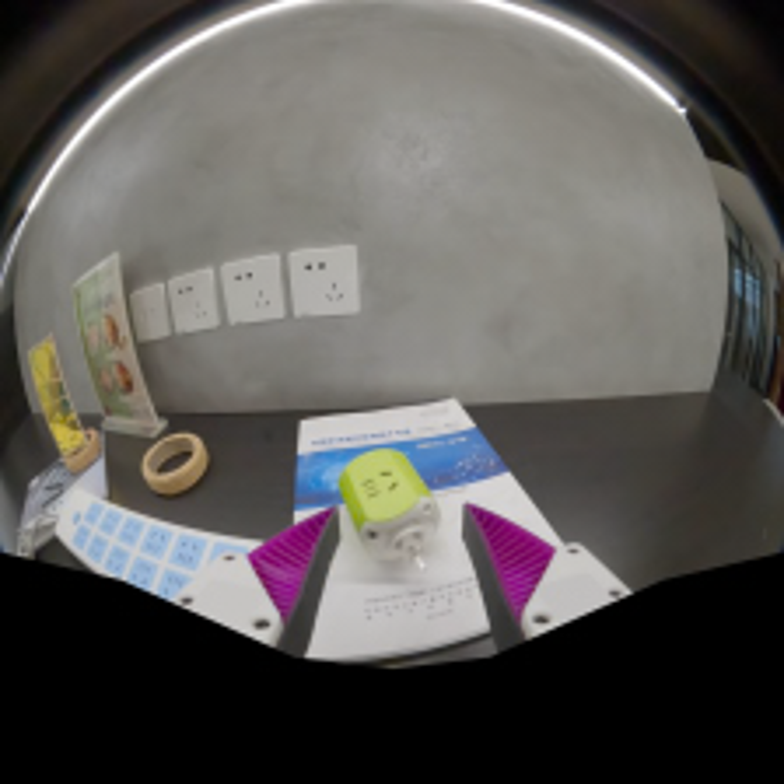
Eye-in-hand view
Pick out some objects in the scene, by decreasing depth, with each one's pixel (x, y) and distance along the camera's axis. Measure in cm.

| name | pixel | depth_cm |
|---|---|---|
| white wall socket | [323, 281] | 36.2 |
| white wall socket | [253, 288] | 36.0 |
| white wall socket | [194, 295] | 35.6 |
| white wall socket | [148, 306] | 35.5 |
| tan tape roll | [180, 442] | 34.4 |
| green power socket adapter | [390, 505] | 18.1 |
| blue and white booklet | [365, 610] | 16.9 |

